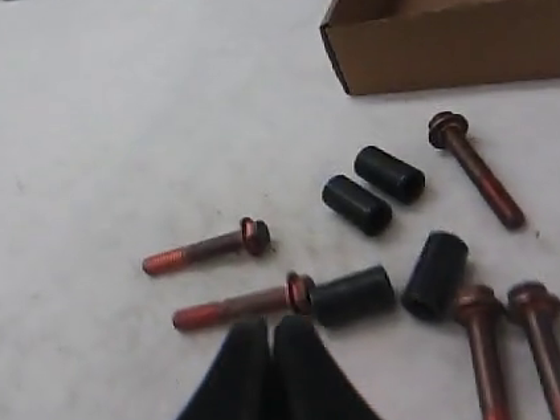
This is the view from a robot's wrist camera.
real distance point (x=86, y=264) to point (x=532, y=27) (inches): 10.5
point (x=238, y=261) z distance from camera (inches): 12.8
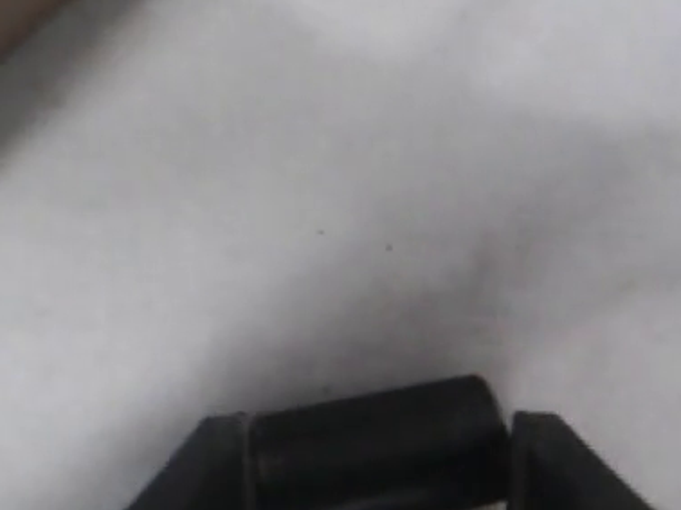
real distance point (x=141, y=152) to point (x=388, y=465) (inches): 2.2
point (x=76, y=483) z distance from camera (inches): 5.0
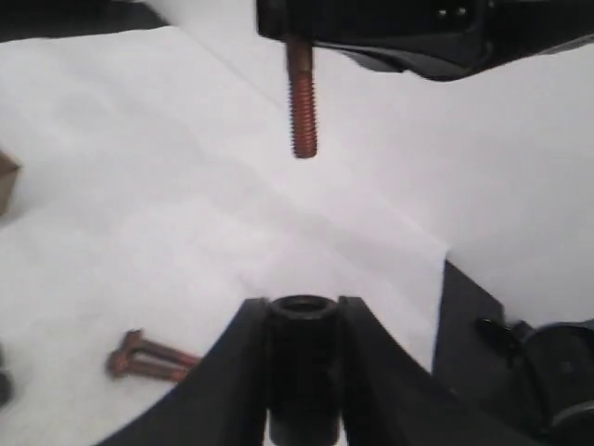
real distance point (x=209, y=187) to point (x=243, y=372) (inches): 18.6
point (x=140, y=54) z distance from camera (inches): 27.0
